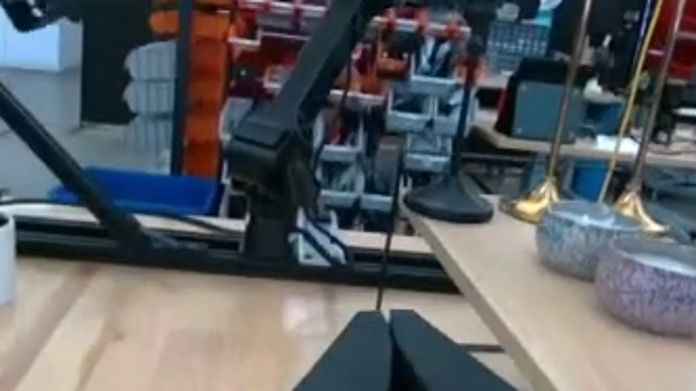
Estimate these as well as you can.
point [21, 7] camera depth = 47.6 centimetres
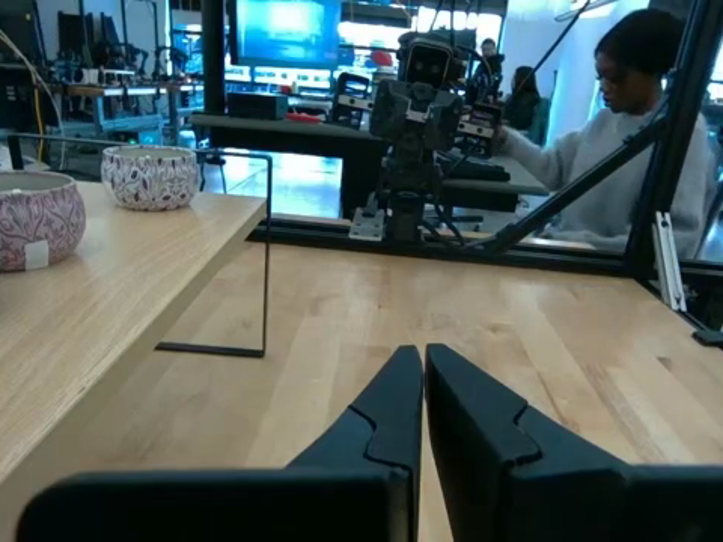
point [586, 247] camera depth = 80.7 centimetres
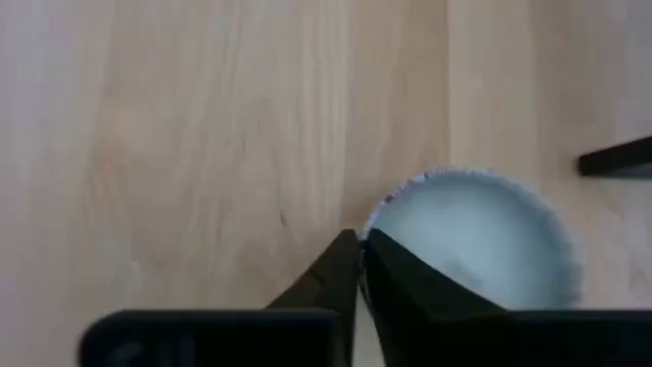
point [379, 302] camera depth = 8.6 centimetres
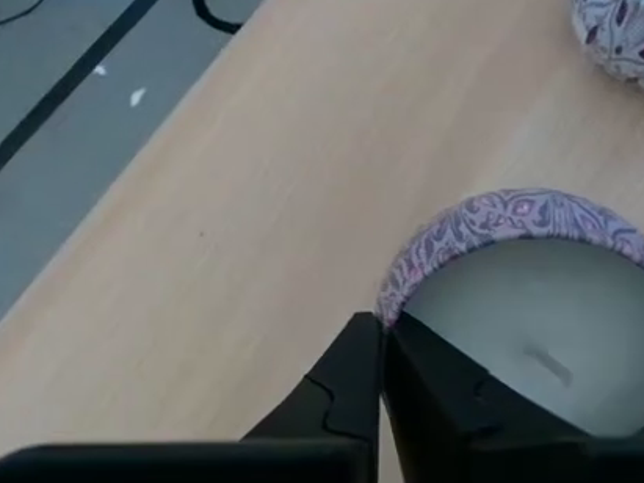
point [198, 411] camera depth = 15.5 centimetres
